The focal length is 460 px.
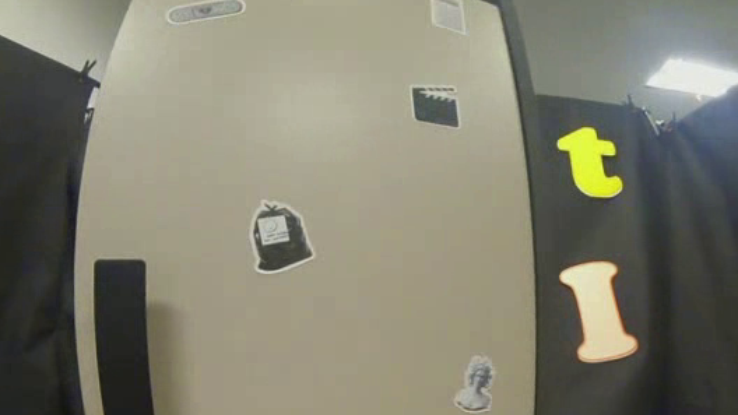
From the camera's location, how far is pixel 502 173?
13.1 cm

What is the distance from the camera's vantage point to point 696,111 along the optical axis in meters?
0.350

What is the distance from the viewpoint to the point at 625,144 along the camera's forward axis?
0.430 m

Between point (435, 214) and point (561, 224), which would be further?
point (561, 224)

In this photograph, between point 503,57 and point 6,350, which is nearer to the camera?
point 503,57

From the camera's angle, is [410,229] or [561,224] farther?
[561,224]

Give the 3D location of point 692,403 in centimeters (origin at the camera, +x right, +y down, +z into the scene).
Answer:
(27.7, 17.0, 27.1)

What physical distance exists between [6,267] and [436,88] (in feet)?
1.101

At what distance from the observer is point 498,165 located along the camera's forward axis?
0.431 feet

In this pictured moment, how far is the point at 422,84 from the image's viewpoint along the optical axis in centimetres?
13.2

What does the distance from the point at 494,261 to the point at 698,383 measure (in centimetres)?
31.7

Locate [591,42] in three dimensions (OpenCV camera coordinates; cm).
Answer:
(48.1, -44.6, 85.6)

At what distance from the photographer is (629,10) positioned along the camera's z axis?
2.364ft

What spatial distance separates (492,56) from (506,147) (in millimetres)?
39

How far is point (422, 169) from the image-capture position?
0.125m

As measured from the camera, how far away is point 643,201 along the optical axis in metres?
0.395

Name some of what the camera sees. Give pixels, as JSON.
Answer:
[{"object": "handle", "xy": [129, 369]}]

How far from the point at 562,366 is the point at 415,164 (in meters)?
0.302
